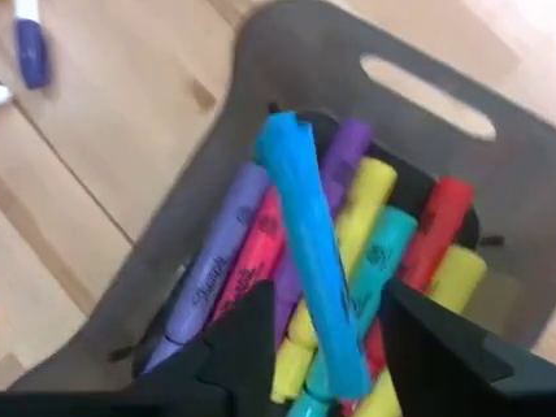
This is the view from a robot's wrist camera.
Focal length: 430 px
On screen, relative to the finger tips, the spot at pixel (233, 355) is lower.
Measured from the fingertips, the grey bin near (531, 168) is 4.0 in away.
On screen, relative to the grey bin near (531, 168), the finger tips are lower.
